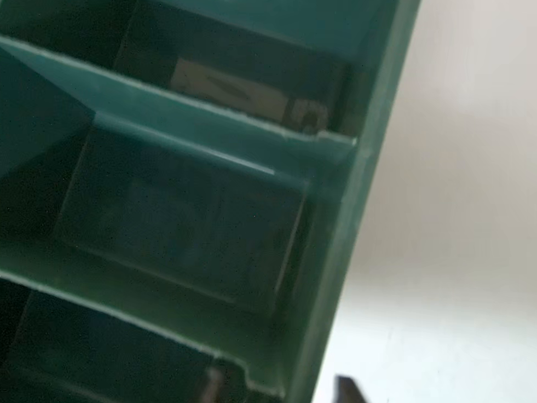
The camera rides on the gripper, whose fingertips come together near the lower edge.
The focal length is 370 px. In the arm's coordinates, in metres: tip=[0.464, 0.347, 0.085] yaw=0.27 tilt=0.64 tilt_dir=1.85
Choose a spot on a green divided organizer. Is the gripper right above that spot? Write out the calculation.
Green divided organizer: pixel (50, 91)
Spot straight below the gripper: (272, 401)
Offset right in the image ≈ -0.085 m
Offset up in the image ≈ 0.093 m
Image right, in the arm's axes = (cos(yaw), sin(yaw)) = (cos(0.27), sin(0.27)) = (0.964, 0.267)
Image up, in the arm's axes = (-sin(yaw), cos(yaw)) = (-0.267, 0.964)
Move = offset right · image right + offset up · image up = -0.085 · (0.964, 0.267) + 0.093 · (-0.267, 0.964) = (-0.107, 0.067) m
Goal = tip + move = (0.464, 0.347) + (-0.107, 0.067) = (0.357, 0.414) m
Length of the move = √((-0.107)² + 0.067²) = 0.126 m
Lined up (within 0.02 m)? 0.126 ≥ 0.02, so no
